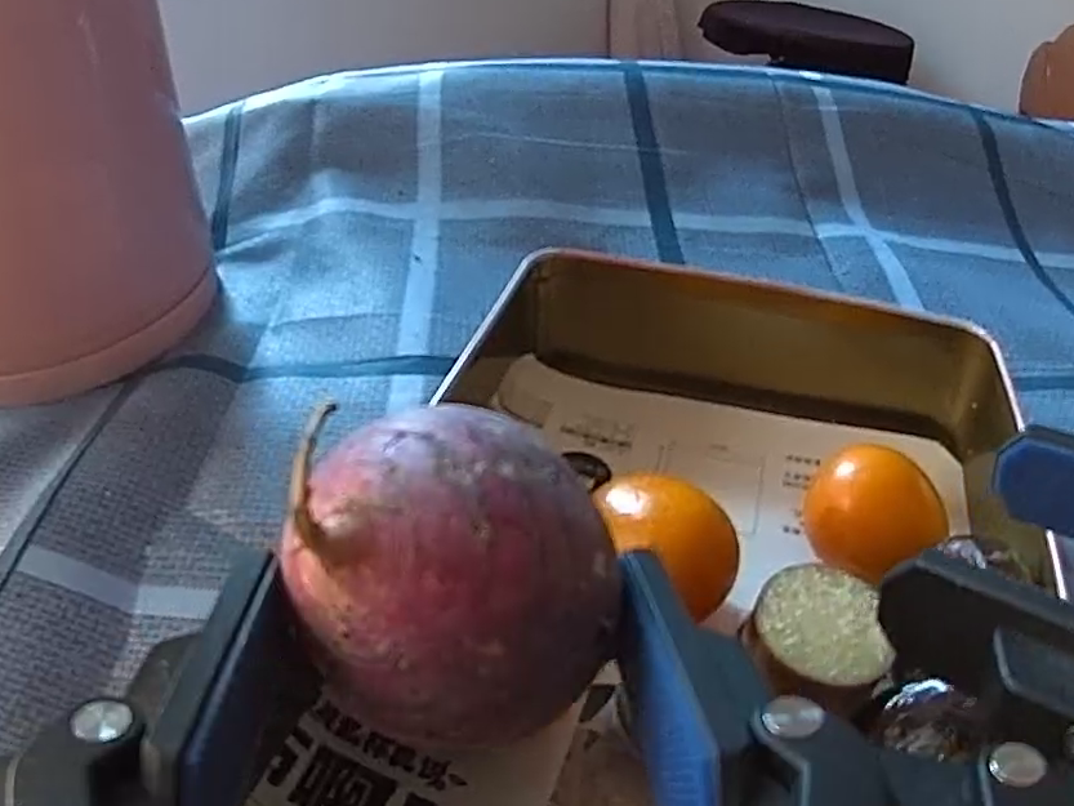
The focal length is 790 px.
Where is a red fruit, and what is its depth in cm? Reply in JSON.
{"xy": [451, 570], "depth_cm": 9.3}
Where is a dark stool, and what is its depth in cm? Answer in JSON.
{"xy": [794, 35], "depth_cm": 172.9}
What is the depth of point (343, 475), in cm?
10.4
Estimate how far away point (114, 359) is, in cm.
27.2
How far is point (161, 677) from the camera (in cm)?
8.5
